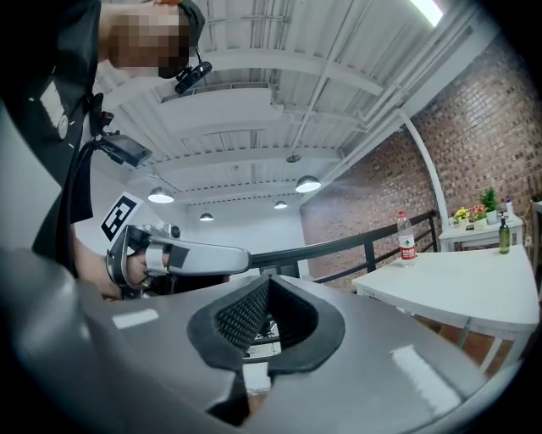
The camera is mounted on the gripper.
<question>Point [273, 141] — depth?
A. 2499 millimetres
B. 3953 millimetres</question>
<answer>A.</answer>
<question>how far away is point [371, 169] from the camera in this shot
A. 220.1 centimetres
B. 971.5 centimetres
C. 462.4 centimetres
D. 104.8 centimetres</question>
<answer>A.</answer>
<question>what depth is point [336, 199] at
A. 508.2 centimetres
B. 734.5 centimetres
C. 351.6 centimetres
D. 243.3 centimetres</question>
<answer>C.</answer>
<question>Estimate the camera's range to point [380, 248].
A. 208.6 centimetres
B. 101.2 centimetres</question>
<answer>A.</answer>
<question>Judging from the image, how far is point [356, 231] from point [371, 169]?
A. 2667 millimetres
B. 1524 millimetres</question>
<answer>B.</answer>
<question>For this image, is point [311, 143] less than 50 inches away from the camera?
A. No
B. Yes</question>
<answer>A.</answer>
